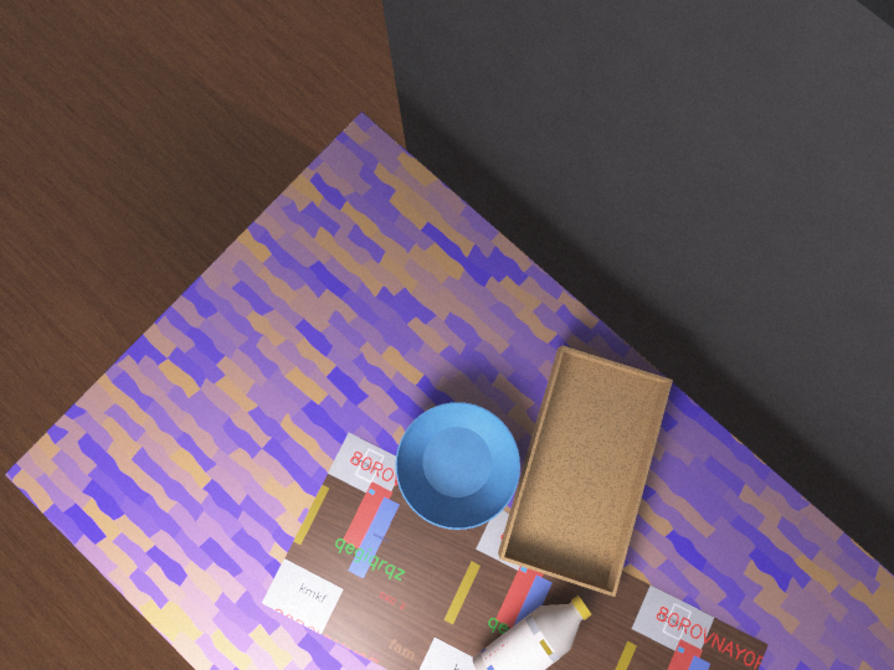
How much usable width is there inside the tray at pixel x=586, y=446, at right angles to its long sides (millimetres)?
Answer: 161
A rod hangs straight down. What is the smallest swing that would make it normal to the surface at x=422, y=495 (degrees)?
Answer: 47
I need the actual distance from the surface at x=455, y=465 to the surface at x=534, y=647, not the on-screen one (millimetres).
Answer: 263
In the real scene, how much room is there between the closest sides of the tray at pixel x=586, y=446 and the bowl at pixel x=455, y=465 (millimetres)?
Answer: 11
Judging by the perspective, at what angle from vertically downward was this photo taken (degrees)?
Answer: 7
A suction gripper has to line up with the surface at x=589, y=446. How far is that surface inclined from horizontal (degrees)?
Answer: 0
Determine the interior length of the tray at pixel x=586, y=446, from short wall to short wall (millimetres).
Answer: 313
